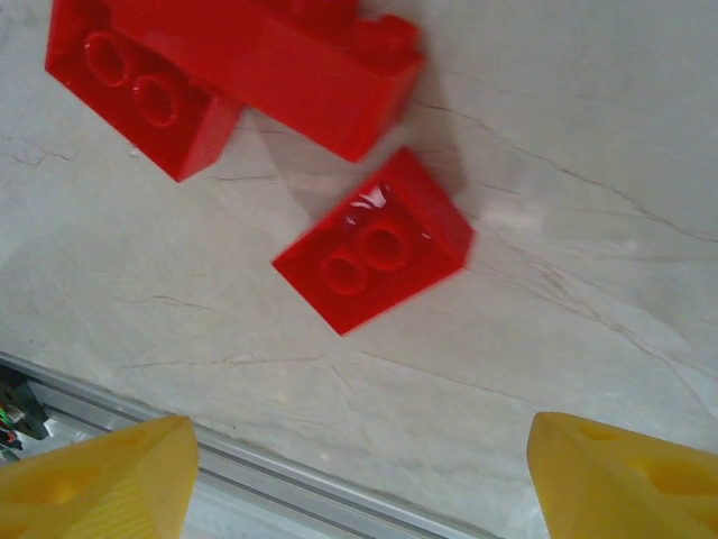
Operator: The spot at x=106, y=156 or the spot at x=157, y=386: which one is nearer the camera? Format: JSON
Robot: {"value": "spot at x=106, y=156"}
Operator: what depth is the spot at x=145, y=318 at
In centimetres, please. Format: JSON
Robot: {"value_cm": 21.3}
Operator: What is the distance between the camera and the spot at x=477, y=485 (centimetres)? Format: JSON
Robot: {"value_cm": 19.0}
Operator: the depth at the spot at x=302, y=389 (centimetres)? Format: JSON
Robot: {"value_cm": 19.7}
